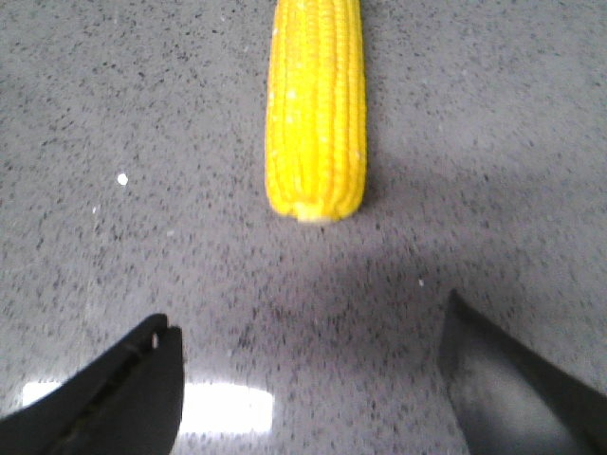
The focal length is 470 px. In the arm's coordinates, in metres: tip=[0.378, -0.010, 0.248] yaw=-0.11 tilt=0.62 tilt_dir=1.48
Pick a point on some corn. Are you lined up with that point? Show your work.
Corn: pixel (315, 105)
Where the gripper would land if lowered straight down: (314, 342)
Gap right in the image ≈ 0.003 m
Gap up in the image ≈ 0.110 m
Image right, in the arm's axes = (cos(yaw), sin(yaw)) = (cos(-0.11), sin(-0.11)) = (0.994, -0.110)
Image up, in the arm's axes = (-sin(yaw), cos(yaw)) = (0.110, 0.994)
Move = gap right · image right + gap up · image up = 0.003 · (0.994, -0.110) + 0.110 · (0.110, 0.994) = (0.015, 0.109) m
Target = tip + move = (0.378, -0.010) + (0.015, 0.109) = (0.393, 0.099) m
Length of the move = √(0.015² + 0.109²) = 0.110 m
Lined up (within 0.02 m)? 0.110 ≥ 0.02, so no
